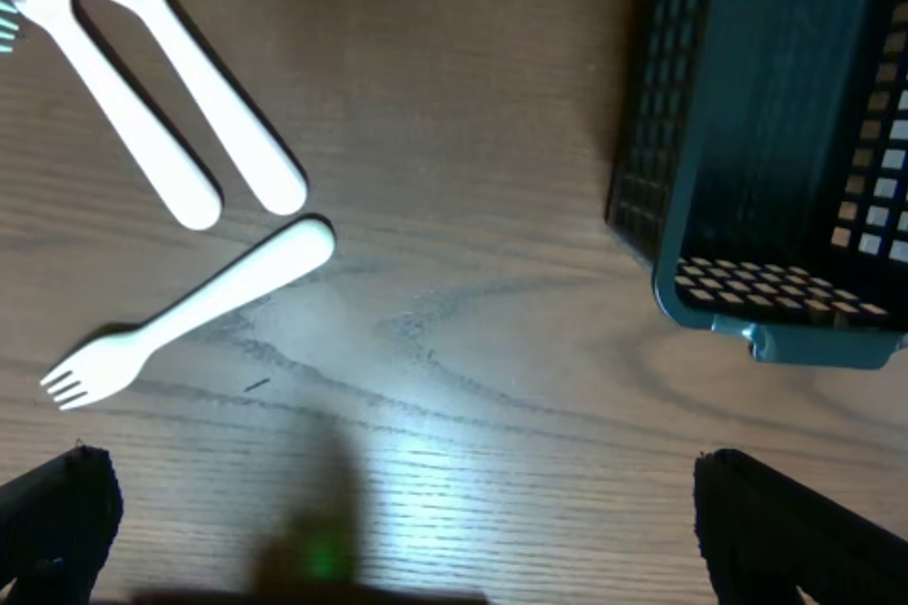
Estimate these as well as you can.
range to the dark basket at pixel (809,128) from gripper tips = 29.2 cm.
